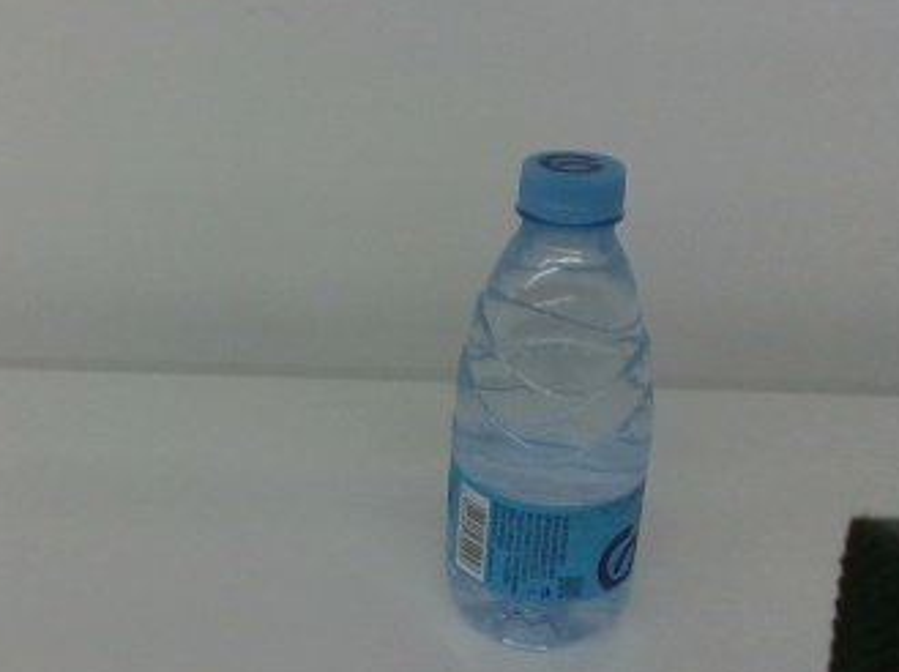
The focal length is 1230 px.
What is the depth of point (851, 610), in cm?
11.4
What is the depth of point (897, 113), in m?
0.603
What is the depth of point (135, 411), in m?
0.593
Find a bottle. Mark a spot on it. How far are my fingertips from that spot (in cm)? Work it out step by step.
Where the fingertips would meet: at (406, 666), depth ≈ 11.9 cm
Bottle: at (553, 413), depth ≈ 37.0 cm
Forward = object depth − fingertip depth = 37.0 − 11.9 = 25.1 cm
Right of the fingertips ≈ 6.0 cm
Down from the fingertips ≈ -0.8 cm
Straight-line distance = √(forward² + right² + down²) = √(25.1² + 6.0² + (-0.8)²) = 25.8 cm
